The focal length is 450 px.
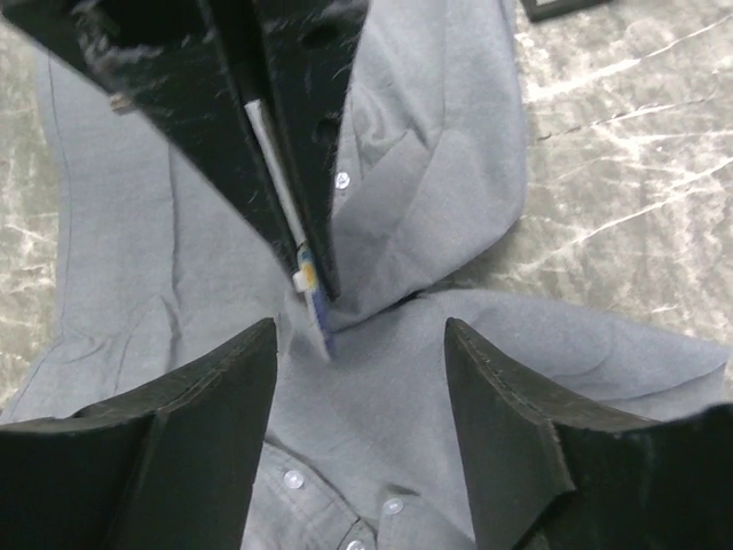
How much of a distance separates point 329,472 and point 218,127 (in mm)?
224

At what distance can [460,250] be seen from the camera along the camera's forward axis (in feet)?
0.763

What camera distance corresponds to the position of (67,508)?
0.054 metres

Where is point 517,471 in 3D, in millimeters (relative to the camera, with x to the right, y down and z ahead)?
(23, 32, 71)

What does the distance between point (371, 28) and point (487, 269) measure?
0.211m

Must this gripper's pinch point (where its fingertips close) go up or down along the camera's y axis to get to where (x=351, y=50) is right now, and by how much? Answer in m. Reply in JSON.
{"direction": "up", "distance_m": 0.066}

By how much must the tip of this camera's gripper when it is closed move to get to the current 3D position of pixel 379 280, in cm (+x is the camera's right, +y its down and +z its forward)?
(0.7, -1.5, 4.8)

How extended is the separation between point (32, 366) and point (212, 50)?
0.321m

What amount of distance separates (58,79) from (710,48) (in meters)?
0.516

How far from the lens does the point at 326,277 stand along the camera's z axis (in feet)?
0.540

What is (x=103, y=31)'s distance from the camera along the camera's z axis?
0.243ft

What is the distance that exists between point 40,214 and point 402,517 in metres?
0.351

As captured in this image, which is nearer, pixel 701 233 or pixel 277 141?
pixel 277 141

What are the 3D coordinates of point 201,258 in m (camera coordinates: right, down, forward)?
(-0.127, -0.010, 0.328)

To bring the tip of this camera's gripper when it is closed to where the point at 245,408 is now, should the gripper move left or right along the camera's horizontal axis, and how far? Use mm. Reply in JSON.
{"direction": "left", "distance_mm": 27}

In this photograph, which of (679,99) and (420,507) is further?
(679,99)

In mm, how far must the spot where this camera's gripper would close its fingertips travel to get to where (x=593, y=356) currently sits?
147

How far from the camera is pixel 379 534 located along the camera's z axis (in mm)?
261

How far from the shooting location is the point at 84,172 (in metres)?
0.354

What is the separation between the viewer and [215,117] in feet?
0.328

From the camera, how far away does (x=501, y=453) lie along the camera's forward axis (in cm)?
8.0

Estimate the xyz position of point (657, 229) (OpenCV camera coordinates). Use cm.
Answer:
(19.2, -2.9, 30.2)

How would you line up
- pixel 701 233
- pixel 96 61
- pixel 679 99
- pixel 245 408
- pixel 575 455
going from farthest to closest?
pixel 679 99, pixel 701 233, pixel 245 408, pixel 96 61, pixel 575 455

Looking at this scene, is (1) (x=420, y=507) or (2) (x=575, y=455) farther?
(1) (x=420, y=507)

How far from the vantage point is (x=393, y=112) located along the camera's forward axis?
1.082 feet

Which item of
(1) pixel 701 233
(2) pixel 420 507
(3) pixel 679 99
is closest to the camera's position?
(2) pixel 420 507

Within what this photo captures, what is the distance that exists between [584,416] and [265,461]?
23.5 cm
